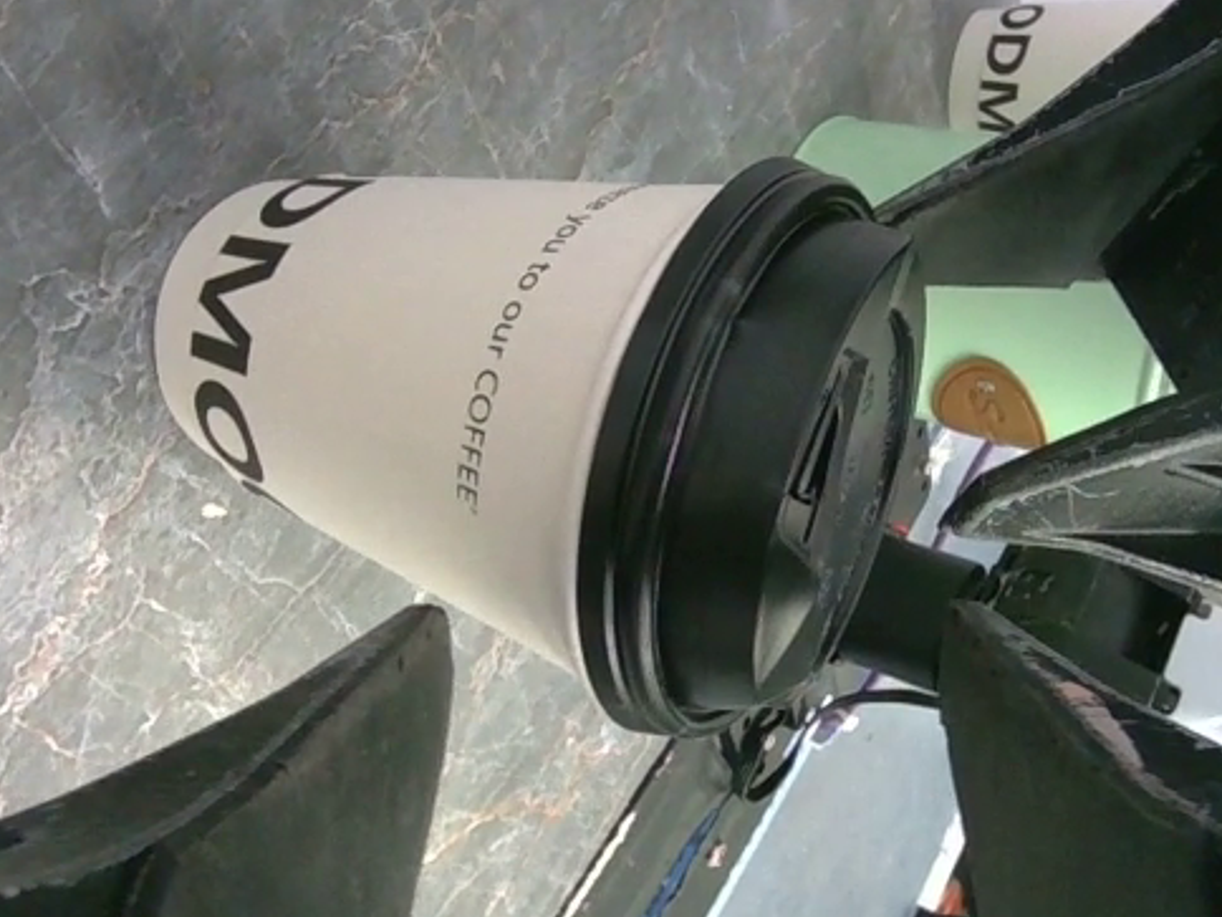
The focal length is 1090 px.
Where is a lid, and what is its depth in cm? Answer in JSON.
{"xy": [763, 385], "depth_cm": 13.4}
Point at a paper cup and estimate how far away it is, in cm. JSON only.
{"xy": [556, 385], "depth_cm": 13.9}
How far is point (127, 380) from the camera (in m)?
0.196
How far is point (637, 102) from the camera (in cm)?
30.1
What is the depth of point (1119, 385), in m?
0.330
